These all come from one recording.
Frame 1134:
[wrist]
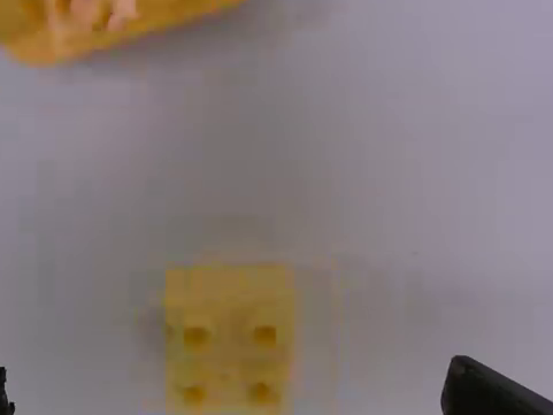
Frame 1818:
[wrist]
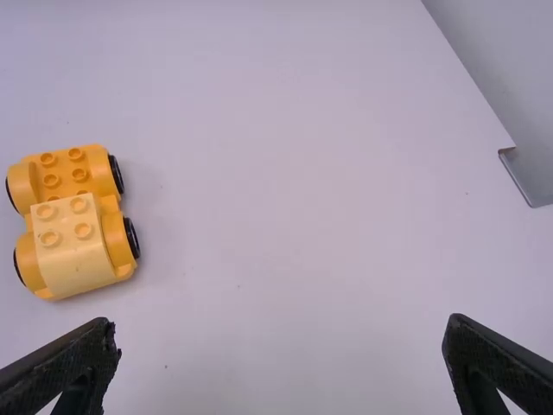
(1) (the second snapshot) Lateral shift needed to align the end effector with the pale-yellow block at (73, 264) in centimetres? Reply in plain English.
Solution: 10.8 cm left to line up with the pale-yellow block at (73, 264).
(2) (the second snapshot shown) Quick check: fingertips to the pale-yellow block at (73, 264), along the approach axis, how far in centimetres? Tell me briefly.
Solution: 7.6 cm from the fingertips.
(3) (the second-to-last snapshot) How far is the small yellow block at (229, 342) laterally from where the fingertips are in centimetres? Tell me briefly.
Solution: Roughly 0.1 cm right.
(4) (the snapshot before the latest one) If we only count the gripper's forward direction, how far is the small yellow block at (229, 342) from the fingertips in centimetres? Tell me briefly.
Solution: Roughly 1.1 cm ahead of the tips.
